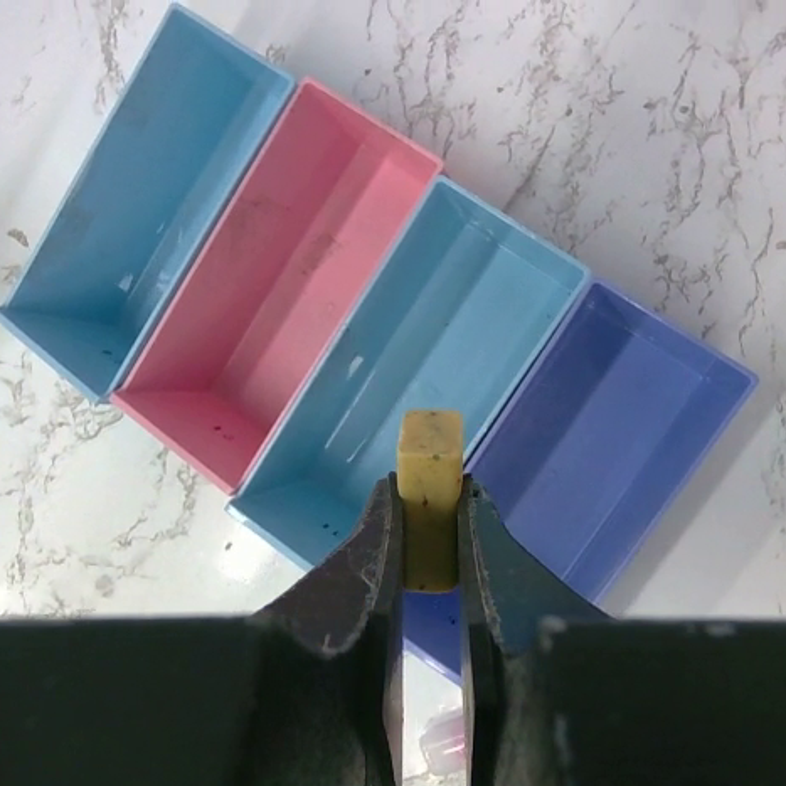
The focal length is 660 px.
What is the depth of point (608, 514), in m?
0.321
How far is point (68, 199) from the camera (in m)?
0.300
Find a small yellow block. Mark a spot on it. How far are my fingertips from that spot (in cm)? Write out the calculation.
Where the fingertips would meet: pixel (434, 497), depth ~ 14.9 cm
Small yellow block: pixel (426, 480), depth ~ 13.0 cm
Ahead = object depth - fingertip depth = 13.0 - 14.9 = -1.9 cm
Right of the fingertips ~ -0.1 cm
Down from the fingertips ~ -0.6 cm
Distance = sqrt(ahead**2 + right**2 + down**2) = sqrt((-1.9)**2 + (-0.1)**2 + (-0.6)**2) = 2.0 cm
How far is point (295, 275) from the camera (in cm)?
35.1
